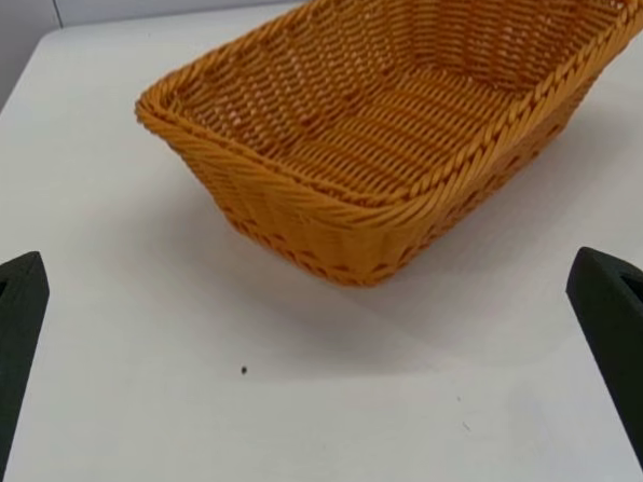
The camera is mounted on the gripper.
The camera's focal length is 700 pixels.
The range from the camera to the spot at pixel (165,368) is 36.2 cm.
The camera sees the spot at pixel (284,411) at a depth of 33.9 cm.
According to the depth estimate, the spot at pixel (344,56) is 52.4 cm from the camera.
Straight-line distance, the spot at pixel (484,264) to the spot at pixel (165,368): 19.3 cm.
